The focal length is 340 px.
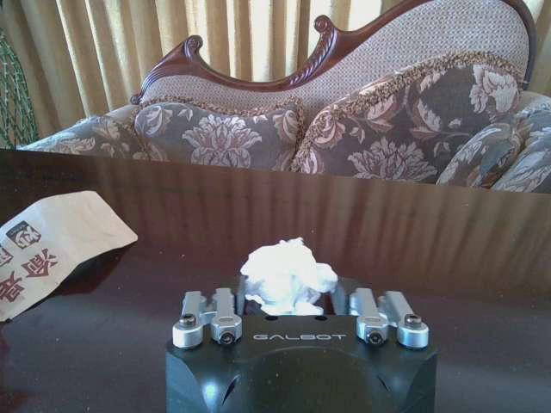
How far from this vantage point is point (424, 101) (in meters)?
1.14

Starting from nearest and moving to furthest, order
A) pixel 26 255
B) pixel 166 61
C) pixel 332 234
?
pixel 26 255, pixel 332 234, pixel 166 61

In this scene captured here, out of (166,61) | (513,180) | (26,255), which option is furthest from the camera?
(166,61)

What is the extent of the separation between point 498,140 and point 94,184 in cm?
97.9

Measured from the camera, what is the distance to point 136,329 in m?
0.20

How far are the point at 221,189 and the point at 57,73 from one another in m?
2.46

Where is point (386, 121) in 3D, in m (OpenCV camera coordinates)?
(0.404, -0.307, 1.186)

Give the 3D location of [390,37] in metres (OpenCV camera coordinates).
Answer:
(0.460, -0.664, 1.295)

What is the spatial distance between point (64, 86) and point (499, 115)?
248.9cm

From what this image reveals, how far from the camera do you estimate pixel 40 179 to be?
38.9 cm

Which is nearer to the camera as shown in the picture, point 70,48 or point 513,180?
point 513,180

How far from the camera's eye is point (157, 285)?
0.23m

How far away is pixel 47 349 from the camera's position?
0.19 metres

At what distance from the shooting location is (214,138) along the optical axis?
1339 mm

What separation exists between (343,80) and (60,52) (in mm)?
1881

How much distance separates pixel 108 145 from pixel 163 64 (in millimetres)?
513

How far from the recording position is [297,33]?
1850 mm

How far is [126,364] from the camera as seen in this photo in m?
0.18

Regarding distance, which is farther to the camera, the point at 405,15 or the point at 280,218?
the point at 405,15

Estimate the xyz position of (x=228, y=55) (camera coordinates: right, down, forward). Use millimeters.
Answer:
(-255, -907, 1983)

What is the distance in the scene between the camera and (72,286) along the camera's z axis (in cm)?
23.0

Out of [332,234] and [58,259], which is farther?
[332,234]

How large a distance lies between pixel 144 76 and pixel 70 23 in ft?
1.68
